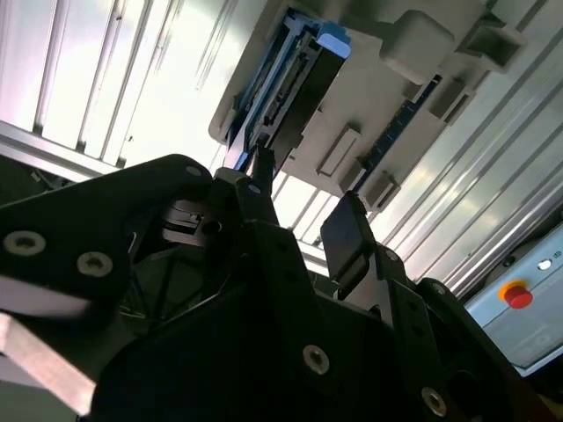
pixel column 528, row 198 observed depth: 41.9 centimeters
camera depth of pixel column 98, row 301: 6.2 centimeters
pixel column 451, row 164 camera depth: 38.7 centimeters
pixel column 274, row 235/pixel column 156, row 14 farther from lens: pixel column 156, row 14
